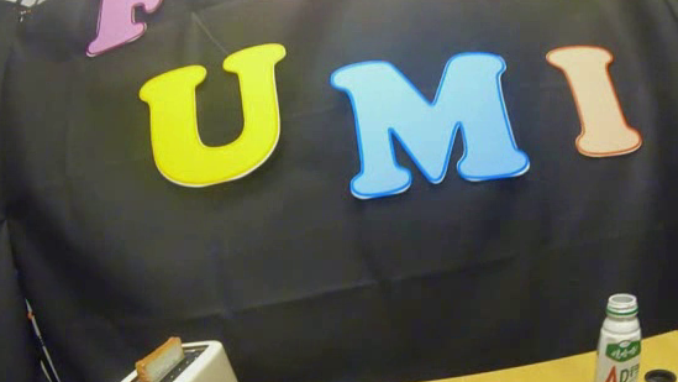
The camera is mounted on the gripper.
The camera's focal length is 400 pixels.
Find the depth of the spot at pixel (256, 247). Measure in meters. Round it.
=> 0.74 m
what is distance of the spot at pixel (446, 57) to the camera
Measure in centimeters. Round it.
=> 77 cm
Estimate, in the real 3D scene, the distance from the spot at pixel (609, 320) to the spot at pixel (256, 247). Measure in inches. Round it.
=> 24 in
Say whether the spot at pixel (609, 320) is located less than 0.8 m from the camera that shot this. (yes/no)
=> yes
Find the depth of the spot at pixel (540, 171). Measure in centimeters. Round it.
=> 73 cm
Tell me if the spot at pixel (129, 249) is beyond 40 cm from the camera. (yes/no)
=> yes
